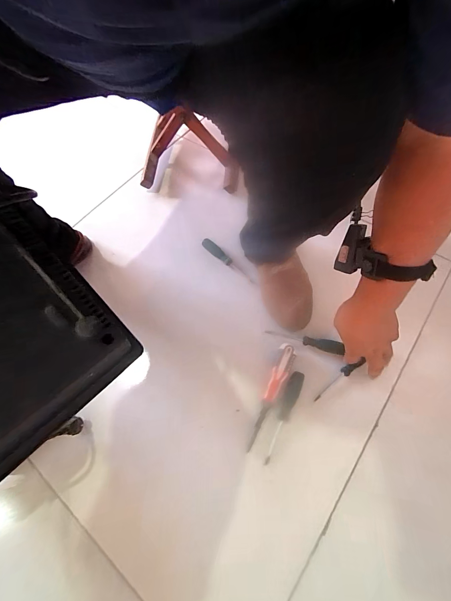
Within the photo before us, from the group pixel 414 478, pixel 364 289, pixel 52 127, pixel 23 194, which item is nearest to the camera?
pixel 23 194

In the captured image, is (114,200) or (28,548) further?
(114,200)

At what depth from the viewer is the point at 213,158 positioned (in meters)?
0.884

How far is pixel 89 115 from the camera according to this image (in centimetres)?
67.9

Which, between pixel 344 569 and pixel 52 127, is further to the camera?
pixel 52 127

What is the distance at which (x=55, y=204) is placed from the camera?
23.85 inches

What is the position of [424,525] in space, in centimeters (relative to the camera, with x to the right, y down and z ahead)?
(31.3, 35.2, 43.9)

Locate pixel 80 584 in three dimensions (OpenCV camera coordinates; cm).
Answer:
(-21.6, 42.3, 43.5)

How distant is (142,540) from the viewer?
0.438 meters

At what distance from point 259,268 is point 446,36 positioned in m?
0.394

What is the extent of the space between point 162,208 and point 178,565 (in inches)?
28.76

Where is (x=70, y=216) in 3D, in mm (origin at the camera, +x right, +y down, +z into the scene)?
(-352, -193, 633)

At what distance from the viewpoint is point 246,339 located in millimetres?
598

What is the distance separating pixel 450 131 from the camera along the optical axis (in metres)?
0.225

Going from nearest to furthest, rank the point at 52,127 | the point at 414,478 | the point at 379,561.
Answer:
the point at 379,561, the point at 414,478, the point at 52,127

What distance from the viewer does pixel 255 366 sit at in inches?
21.35

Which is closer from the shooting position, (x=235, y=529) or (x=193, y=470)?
(x=235, y=529)

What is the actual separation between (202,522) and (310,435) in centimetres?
21.4

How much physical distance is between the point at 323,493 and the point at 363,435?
11.2cm

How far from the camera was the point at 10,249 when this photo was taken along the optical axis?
0.802 feet

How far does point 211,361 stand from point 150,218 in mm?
415

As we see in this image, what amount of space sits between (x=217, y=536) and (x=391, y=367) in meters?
0.397

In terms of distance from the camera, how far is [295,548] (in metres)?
0.409
